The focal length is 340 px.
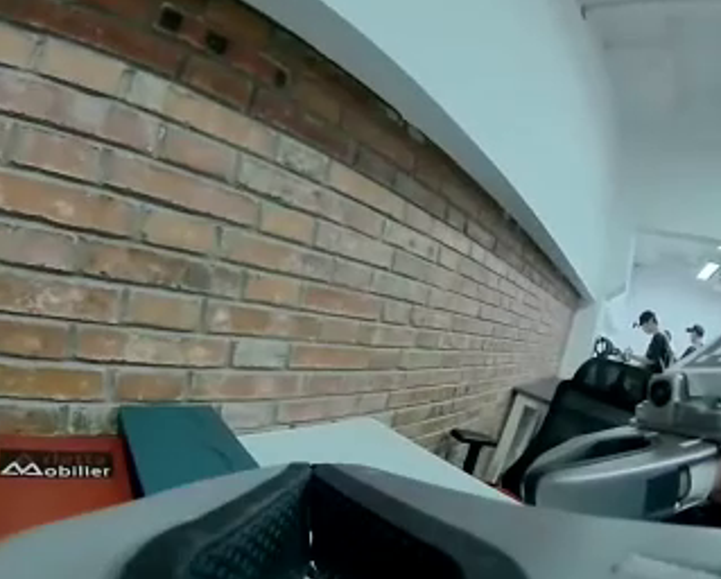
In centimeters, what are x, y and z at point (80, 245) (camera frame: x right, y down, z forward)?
(-34.9, -6.0, 34.1)

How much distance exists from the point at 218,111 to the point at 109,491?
20.60 inches

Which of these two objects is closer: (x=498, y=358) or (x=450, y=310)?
(x=450, y=310)

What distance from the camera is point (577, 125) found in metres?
1.38

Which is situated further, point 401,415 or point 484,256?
point 484,256

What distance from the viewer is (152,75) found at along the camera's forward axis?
1.200 ft

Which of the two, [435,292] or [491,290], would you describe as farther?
[491,290]

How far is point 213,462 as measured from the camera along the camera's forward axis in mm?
363

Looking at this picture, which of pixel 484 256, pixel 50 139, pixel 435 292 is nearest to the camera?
pixel 50 139

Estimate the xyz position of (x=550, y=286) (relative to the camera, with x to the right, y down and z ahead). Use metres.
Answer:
(1.112, -0.025, 1.918)

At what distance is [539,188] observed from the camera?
1055 mm

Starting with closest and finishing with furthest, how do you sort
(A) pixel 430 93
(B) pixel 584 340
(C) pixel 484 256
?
(A) pixel 430 93 → (C) pixel 484 256 → (B) pixel 584 340

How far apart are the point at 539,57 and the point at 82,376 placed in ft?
4.70

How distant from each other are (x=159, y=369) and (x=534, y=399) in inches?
71.26

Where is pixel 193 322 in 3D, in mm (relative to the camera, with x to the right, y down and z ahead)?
(-252, 49, 474)

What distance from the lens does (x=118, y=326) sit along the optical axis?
0.39 m

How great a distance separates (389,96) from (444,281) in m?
0.54

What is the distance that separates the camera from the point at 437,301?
980mm

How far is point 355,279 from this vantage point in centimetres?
71.9

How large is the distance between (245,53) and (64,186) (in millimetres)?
335

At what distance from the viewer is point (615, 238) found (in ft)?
8.84

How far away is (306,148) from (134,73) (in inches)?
11.82

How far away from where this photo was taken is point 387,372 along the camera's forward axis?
869 millimetres
